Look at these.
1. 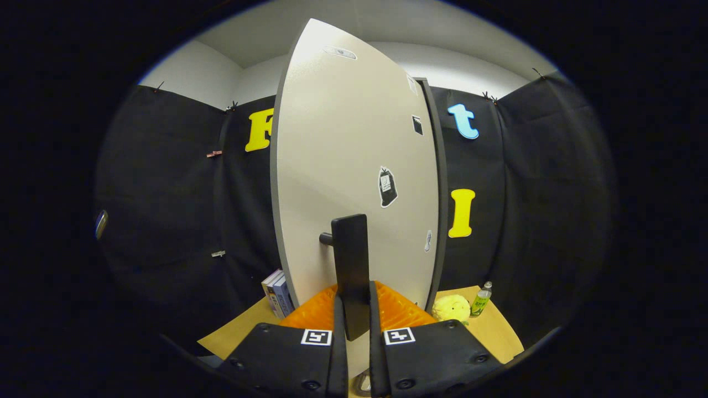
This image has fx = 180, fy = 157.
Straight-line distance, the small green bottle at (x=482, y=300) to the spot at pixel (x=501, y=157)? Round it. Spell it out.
thirty-seven inches

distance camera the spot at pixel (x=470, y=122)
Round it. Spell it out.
thirty-three inches

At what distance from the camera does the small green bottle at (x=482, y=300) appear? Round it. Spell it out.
nineteen inches

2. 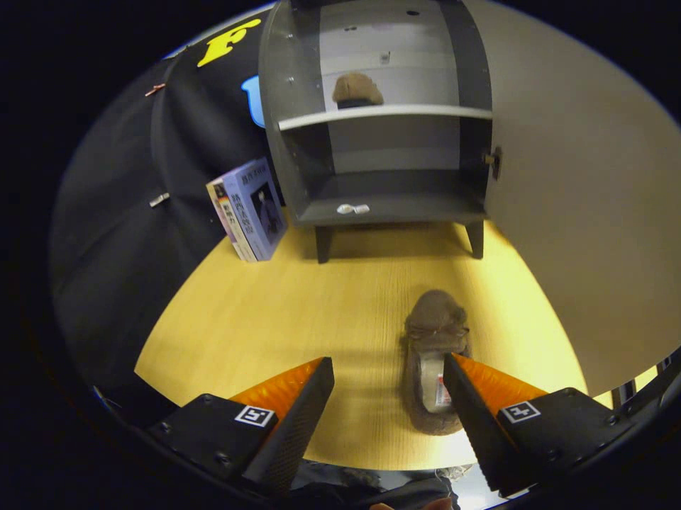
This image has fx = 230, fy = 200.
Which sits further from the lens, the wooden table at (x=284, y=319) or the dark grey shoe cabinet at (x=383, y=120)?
the dark grey shoe cabinet

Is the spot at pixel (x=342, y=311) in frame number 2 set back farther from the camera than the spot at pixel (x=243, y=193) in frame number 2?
no

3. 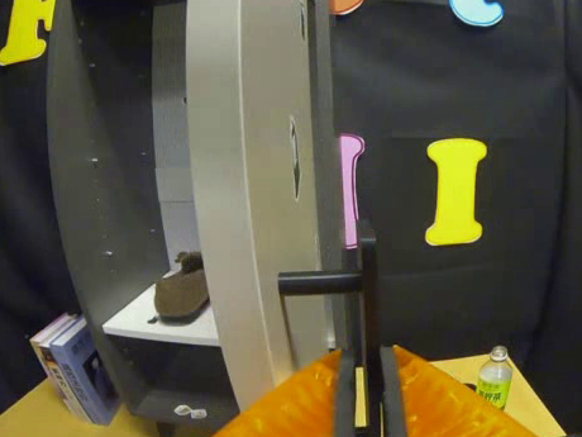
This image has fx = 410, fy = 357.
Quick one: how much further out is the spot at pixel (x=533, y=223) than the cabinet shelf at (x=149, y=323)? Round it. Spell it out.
seventeen inches

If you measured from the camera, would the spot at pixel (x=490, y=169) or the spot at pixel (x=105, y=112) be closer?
the spot at pixel (x=105, y=112)

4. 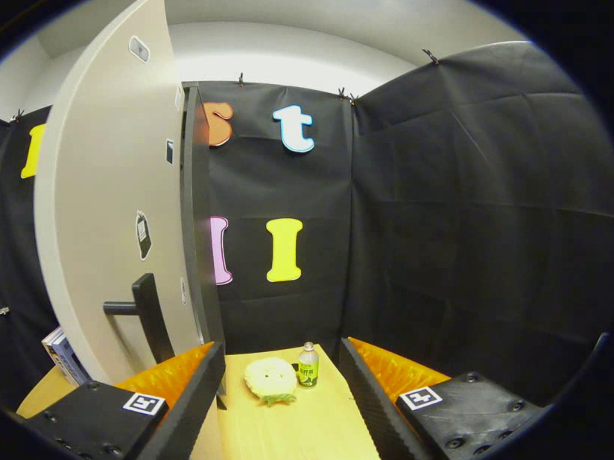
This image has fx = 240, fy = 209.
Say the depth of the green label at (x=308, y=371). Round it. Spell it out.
twenty-four inches

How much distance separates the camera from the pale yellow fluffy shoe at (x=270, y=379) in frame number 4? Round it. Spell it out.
twenty-three inches

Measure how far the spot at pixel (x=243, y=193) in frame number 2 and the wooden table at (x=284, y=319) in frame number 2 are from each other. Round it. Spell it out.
twelve inches

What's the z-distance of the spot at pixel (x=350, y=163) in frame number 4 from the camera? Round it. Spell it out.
forty-six inches

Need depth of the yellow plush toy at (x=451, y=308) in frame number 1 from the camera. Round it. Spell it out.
twenty-one inches

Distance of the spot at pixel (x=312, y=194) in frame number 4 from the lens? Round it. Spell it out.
forty-three inches

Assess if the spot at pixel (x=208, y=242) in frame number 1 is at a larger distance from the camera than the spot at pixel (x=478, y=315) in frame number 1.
yes

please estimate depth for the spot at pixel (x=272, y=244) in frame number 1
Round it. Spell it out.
thirty-five inches

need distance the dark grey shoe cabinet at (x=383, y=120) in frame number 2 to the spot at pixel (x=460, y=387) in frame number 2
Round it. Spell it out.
twenty-five inches

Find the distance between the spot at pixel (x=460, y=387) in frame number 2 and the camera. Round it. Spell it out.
four inches

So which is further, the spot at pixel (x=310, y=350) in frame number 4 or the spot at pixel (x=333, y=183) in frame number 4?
the spot at pixel (x=333, y=183) in frame number 4

